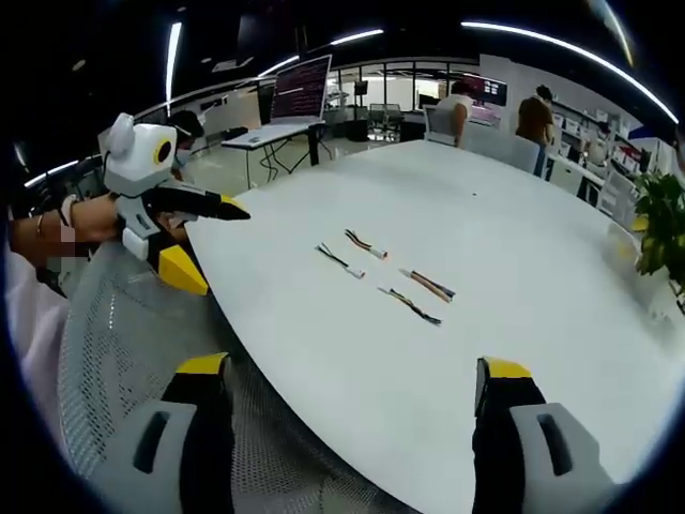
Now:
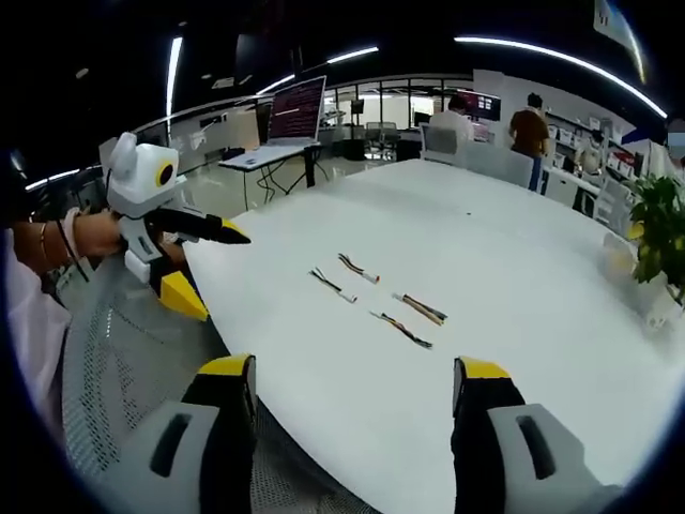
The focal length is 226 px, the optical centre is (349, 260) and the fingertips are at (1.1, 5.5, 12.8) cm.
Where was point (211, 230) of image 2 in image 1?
[210, 207]
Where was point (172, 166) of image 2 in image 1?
[170, 143]
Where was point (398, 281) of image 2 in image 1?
[405, 256]
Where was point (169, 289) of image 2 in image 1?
[168, 263]
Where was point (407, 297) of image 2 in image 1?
[415, 273]
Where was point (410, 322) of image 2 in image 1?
[419, 299]
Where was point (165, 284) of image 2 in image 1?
[163, 258]
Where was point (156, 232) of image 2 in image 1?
[155, 212]
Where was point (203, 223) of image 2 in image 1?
[202, 200]
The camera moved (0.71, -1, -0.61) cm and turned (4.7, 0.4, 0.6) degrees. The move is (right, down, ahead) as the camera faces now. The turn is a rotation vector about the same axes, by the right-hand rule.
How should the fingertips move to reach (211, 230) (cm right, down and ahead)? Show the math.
In image 1: (210, 207)
Lens distortion: too large to triangulate
Estimated depth ≈ 23.2 cm
Right of the camera ≈ -16.4 cm
Down from the camera ≈ -3.6 cm
Offset = (right, down, depth) − fingertips = (-16.4, -3.6, 23.2) − (1.1, 5.5, 12.8) = (-17.5, -9.1, 10.4) cm
Between the fingers? no
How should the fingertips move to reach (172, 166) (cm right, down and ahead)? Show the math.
In image 1: (170, 143)
Lens distortion: too large to triangulate
Estimated depth ≈ 16.9 cm
Right of the camera ≈ -18.7 cm
Down from the camera ≈ -10.0 cm
Offset = (right, down, depth) − fingertips = (-18.7, -10.0, 16.9) − (1.1, 5.5, 12.8) = (-19.8, -15.5, 4.1) cm
Between the fingers? no
